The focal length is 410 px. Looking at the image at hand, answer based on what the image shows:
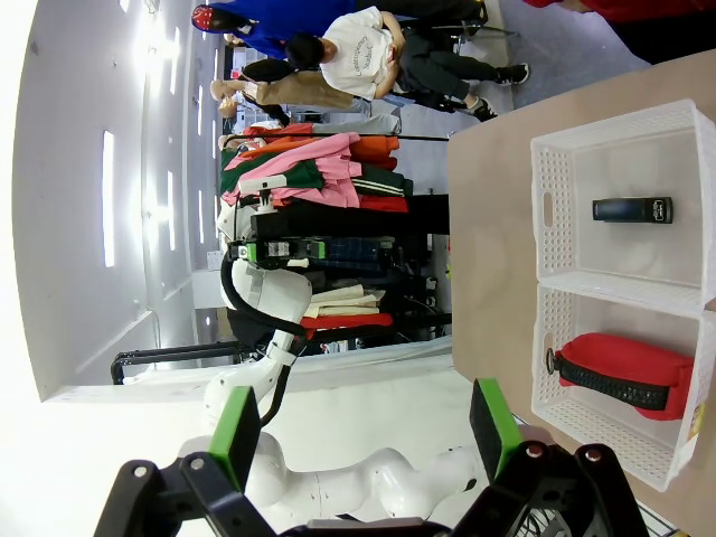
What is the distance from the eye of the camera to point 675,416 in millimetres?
336

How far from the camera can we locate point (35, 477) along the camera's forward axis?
1.177m

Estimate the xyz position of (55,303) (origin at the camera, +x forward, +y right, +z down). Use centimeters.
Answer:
(218.4, -203.8, 19.3)

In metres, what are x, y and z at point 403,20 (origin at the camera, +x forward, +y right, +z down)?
(2.050, 0.258, -1.489)

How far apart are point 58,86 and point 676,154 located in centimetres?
324.1

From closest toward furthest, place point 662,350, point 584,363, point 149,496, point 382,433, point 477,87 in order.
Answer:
1. point 149,496
2. point 662,350
3. point 584,363
4. point 382,433
5. point 477,87

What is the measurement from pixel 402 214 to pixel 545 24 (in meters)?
1.216

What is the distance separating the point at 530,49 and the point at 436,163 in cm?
126.8

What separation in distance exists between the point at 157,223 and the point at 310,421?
3340mm

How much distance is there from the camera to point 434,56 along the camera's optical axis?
1715 mm

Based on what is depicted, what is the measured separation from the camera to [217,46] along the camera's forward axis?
537.0 centimetres

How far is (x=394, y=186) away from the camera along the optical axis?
189.1cm

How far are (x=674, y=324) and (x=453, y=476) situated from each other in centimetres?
64.2

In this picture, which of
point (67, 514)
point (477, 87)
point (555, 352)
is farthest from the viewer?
point (477, 87)

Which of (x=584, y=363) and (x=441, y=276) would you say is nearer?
(x=584, y=363)

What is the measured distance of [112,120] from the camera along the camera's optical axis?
298.8cm

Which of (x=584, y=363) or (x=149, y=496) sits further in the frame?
(x=584, y=363)

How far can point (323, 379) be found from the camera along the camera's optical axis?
6.236 feet

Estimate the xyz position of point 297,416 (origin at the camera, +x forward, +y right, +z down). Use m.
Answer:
(1.726, -0.278, 0.633)

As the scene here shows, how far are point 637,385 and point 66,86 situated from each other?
3.370 meters

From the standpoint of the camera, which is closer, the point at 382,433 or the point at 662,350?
the point at 662,350

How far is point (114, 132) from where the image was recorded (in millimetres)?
3043

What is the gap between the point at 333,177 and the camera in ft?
5.891
